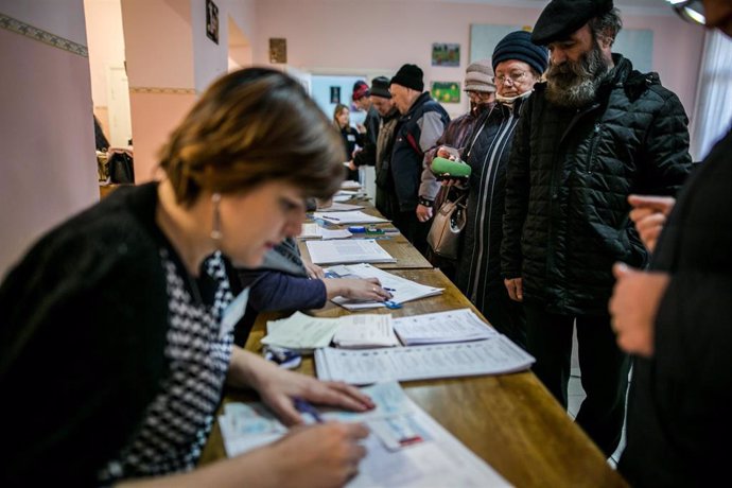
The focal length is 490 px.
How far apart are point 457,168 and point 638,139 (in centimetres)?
89

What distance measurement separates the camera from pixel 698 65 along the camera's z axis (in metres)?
7.11

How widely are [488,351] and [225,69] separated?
4.52 m

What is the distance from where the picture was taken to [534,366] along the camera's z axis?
161cm

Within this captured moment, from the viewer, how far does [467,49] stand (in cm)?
698

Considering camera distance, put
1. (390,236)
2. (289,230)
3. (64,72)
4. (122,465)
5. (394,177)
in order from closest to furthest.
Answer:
(122,465), (289,230), (64,72), (390,236), (394,177)

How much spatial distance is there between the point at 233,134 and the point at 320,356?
56 centimetres

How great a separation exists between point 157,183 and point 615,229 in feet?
4.07

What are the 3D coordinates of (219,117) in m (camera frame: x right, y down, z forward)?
(-0.19, -0.17, 0.64)

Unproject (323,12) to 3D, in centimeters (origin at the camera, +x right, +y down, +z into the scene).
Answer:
(-59, -319, 669)

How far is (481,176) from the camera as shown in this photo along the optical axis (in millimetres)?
2143

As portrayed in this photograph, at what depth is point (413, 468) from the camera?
69 cm

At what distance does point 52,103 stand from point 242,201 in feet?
5.07

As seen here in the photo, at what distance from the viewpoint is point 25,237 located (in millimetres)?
1632

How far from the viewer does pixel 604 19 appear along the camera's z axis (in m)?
1.41

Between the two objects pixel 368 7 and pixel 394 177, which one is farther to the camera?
pixel 368 7

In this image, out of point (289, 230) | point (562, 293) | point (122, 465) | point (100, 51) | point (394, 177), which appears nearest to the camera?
point (122, 465)

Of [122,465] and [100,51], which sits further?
[100,51]

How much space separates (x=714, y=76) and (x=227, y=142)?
8218 mm

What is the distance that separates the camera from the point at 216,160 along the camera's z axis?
0.63 metres

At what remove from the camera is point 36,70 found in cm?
166

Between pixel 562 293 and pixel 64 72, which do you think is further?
pixel 64 72

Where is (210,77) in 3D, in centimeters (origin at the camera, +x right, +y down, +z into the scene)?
(-136, -146, 426)
